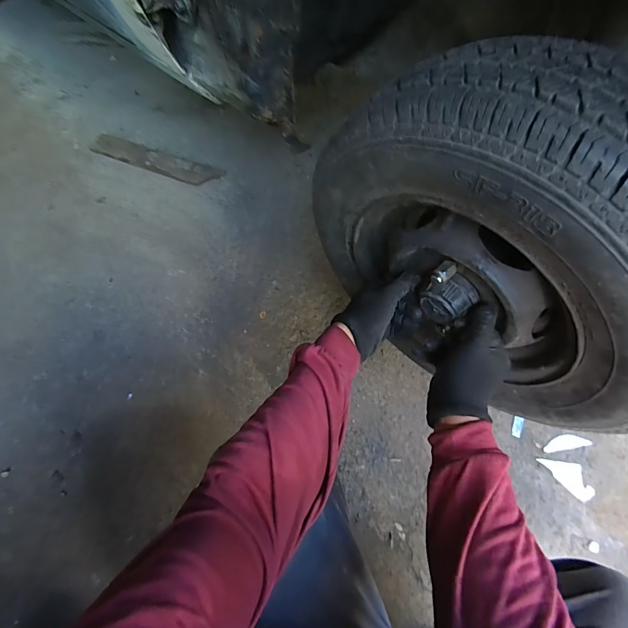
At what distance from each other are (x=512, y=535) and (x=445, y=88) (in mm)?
400

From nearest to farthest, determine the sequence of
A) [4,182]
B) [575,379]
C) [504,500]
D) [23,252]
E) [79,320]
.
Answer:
[504,500] < [575,379] < [79,320] < [23,252] < [4,182]

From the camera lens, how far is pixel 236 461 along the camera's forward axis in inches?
13.04

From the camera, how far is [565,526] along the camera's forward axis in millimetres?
745

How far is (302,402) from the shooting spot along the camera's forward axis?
1.283 feet

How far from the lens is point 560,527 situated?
2.444 feet

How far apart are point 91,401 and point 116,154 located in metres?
0.833

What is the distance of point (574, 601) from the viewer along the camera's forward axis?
0.416 meters

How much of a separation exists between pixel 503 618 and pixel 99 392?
0.875m

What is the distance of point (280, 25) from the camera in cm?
43.1

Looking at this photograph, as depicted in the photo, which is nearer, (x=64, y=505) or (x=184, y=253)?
(x=64, y=505)

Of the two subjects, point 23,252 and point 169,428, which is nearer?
point 169,428

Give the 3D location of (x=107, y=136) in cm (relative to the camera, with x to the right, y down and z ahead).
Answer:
(-71.7, -61.5, 118.6)

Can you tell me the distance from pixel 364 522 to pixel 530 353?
1.665ft

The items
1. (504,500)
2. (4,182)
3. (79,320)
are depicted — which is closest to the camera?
(504,500)

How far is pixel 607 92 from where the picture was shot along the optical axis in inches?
9.74

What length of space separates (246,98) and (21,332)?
84.4cm

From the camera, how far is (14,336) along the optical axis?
2.902 ft

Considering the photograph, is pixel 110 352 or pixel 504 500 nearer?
pixel 504 500

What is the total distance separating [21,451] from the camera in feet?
2.547

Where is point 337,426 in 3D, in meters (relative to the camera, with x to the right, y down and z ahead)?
(0.027, 0.132, 0.400)

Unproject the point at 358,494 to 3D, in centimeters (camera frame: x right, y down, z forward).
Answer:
(9.9, 39.9, 75.7)

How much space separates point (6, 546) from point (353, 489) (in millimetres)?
748
